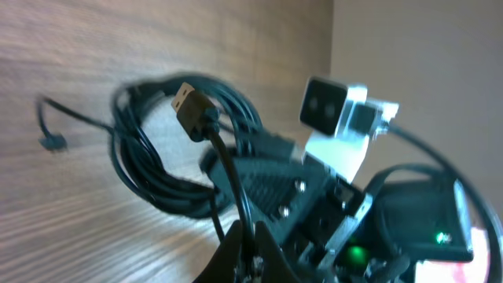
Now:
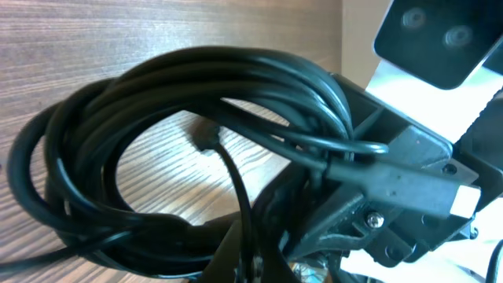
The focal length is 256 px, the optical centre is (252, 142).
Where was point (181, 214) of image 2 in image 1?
[166, 254]
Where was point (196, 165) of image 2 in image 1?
hidden
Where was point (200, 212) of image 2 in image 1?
[183, 256]
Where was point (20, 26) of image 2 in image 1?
[82, 86]
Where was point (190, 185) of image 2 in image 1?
[179, 228]
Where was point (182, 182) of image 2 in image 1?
[173, 224]
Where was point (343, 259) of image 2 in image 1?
out of view
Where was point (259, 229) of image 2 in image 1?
on the gripper
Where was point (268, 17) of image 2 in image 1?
[264, 92]
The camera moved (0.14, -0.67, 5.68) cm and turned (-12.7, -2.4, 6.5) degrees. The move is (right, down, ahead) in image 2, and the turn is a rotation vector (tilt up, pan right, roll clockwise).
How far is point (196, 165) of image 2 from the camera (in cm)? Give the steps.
In image 1: hidden, so can't triangulate
Estimated depth ≈ 33.8 cm
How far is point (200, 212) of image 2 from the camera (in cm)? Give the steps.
In image 1: (183, 256)
Lens distortion: small
Corrected for the turn = (183, 256) rotated by (12.7, 2.4, -6.5) degrees = (208, 198)
Shift in y = 198 − 212 = -14 px
Pixels from centre = 198 − 142 = 56 px
Depth = (focal length × move down − pixels from centre × move ahead) / shift = (256 × (-0.67) − 56 × 5.68) / (-14) = (-171.52 − 318.08) / (-14) = -489.6 / (-14) = 35.0 cm
